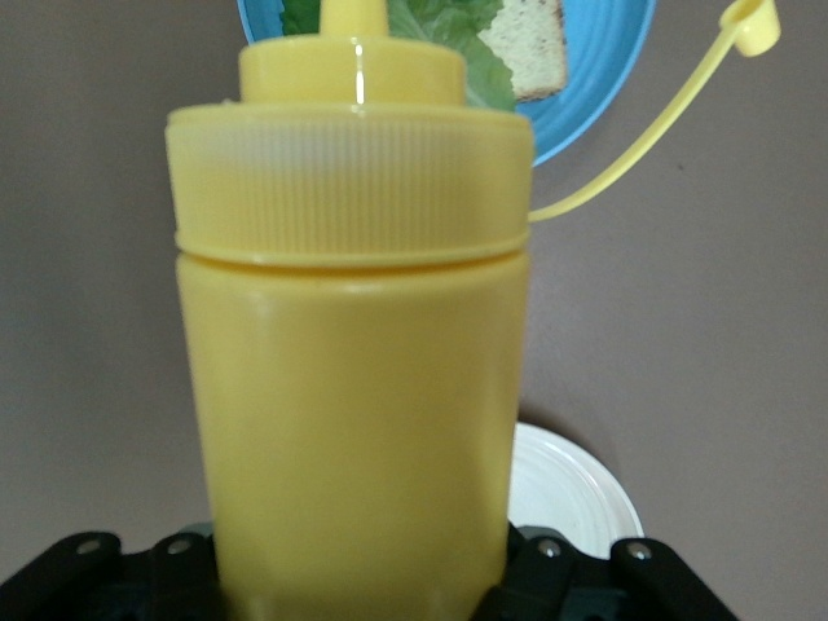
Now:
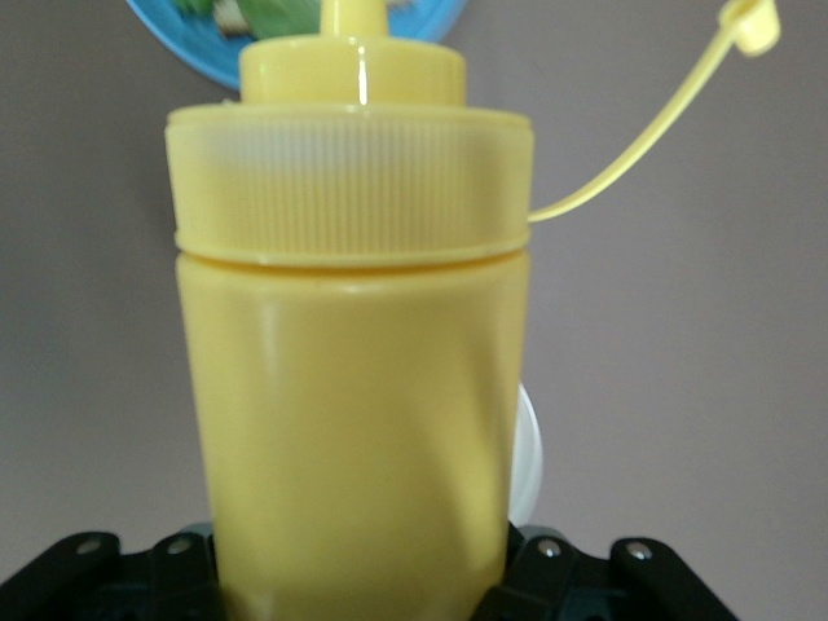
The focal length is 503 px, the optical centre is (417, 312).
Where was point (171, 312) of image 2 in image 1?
hidden
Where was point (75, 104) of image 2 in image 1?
hidden
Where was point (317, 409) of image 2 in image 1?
moved
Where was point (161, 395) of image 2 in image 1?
hidden
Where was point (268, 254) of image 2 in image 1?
moved
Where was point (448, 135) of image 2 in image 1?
moved
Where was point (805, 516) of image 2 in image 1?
out of view
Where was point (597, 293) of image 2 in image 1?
[723, 422]
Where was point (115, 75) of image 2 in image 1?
hidden
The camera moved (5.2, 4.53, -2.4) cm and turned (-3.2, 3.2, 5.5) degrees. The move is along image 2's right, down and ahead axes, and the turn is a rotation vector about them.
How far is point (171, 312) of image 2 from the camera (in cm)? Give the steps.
Same point in image 1: hidden, so can't triangulate
Depth by eye: about 32.0 cm
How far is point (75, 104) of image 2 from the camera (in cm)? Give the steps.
Same point in image 1: hidden, so can't triangulate
Depth by eye: about 28.7 cm
